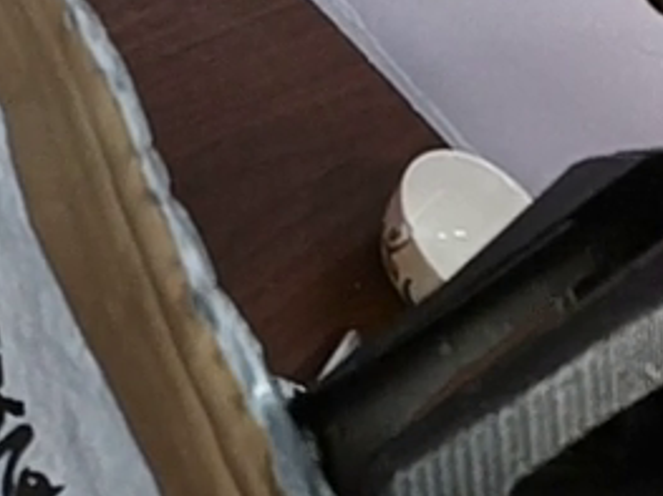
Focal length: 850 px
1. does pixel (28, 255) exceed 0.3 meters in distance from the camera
No
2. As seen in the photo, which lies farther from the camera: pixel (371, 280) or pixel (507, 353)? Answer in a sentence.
Between pixel (371, 280) and pixel (507, 353), the object deeper in the scene is pixel (371, 280).
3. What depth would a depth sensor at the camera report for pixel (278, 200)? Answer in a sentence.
Looking through the camera, pixel (278, 200) is about 0.527 meters away.
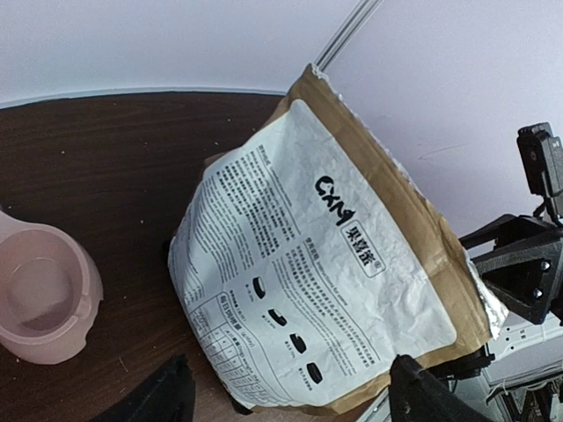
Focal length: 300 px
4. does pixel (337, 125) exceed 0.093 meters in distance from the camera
Yes
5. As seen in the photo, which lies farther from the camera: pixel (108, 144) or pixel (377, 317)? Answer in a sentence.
Between pixel (108, 144) and pixel (377, 317), the object deeper in the scene is pixel (108, 144).
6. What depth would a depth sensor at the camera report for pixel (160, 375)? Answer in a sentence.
Looking through the camera, pixel (160, 375) is about 0.074 meters away.
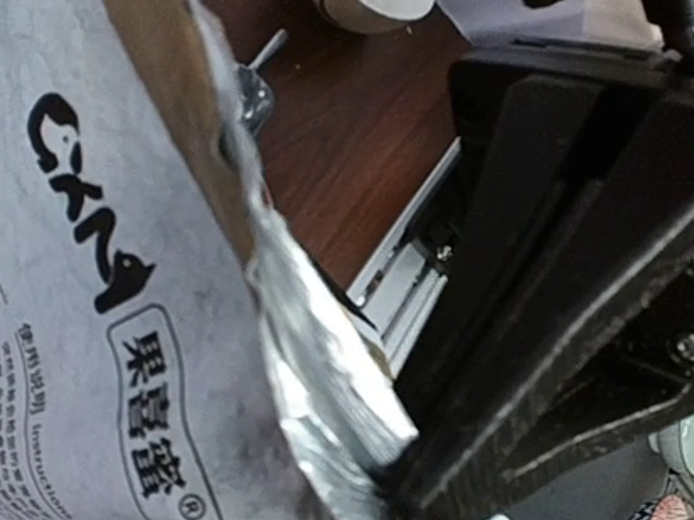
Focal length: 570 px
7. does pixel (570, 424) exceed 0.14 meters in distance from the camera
No
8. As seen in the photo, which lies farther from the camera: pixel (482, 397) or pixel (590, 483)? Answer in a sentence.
Between pixel (482, 397) and pixel (590, 483), the object deeper in the scene is pixel (590, 483).
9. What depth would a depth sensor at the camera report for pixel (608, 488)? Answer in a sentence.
Looking through the camera, pixel (608, 488) is about 0.529 meters away.
